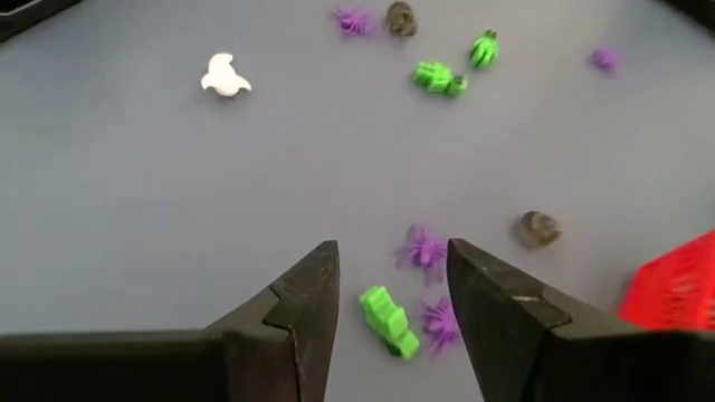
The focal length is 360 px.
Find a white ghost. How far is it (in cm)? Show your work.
Pixel: (225, 76)
Edges: (210, 60), (232, 96)
Size in pixels = √((232 − 210)² + (96 − 60)²) = 42 px
True size ≈ 2.3 cm
Depth = focal length × true size ÷ size in pixels = 360 × 2.3 ÷ 42 = 19.7 cm
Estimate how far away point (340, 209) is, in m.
0.191
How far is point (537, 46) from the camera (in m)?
0.293
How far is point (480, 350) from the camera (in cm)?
8.3
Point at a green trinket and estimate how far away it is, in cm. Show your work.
Pixel: (389, 318)
Edges: (364, 292), (416, 353)
Size in pixels = √((416 − 364)² + (353 − 292)²) = 80 px
True size ≈ 3.6 cm
Depth = focal length × true size ÷ size in pixels = 360 × 3.6 ÷ 80 = 16.2 cm
